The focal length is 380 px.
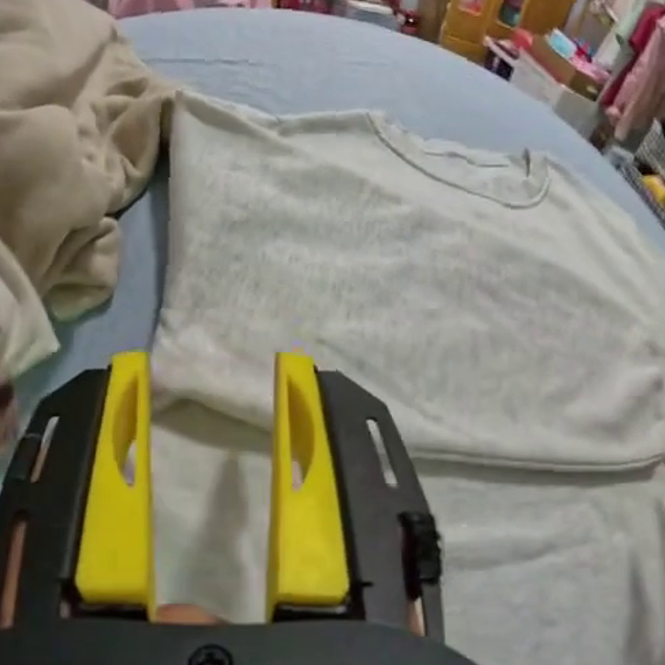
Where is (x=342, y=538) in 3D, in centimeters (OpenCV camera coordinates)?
(0.4, 4.0, 7.0)

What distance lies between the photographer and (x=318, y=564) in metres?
0.064

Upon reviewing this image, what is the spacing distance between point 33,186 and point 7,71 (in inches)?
2.66

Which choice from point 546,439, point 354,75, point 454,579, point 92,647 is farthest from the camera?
point 354,75

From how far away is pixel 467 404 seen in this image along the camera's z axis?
237 mm

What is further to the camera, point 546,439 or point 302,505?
point 546,439

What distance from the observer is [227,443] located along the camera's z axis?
0.190 meters

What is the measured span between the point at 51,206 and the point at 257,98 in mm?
316

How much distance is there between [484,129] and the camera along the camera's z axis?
0.458m

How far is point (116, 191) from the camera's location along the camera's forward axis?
0.750 ft

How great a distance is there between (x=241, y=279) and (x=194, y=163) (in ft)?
0.314

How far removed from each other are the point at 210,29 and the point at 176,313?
550 mm

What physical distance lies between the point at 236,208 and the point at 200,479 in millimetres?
172

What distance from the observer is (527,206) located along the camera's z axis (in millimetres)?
369

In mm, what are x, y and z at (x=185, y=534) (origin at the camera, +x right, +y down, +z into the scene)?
(-67, 99, 160)

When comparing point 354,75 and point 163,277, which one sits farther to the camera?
point 354,75

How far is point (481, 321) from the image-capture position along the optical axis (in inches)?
10.77

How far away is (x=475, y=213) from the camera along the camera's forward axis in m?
0.334

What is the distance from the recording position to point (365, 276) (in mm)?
262

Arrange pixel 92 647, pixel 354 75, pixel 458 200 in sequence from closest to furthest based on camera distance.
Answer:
1. pixel 92 647
2. pixel 458 200
3. pixel 354 75

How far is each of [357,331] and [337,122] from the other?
0.236 meters

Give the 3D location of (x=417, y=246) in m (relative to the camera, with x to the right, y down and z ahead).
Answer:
(0.065, -0.063, 0.289)

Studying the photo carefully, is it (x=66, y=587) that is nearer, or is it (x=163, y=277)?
(x=66, y=587)
